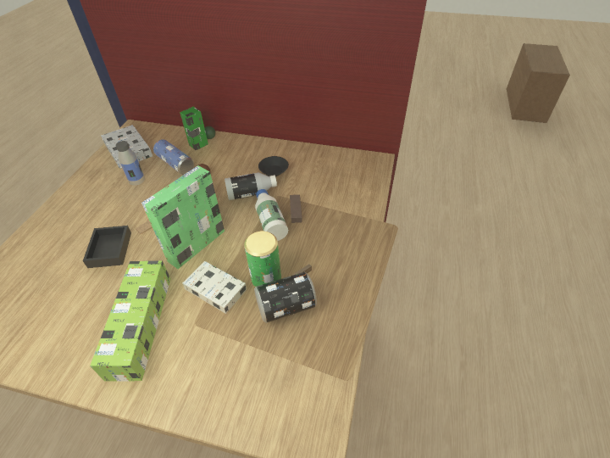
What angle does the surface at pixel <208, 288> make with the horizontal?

0°

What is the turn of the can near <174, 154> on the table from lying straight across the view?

44°

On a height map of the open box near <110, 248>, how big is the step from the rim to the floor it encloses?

2 cm

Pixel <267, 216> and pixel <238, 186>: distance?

14 cm

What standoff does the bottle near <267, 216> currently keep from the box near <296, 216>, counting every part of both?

2 cm

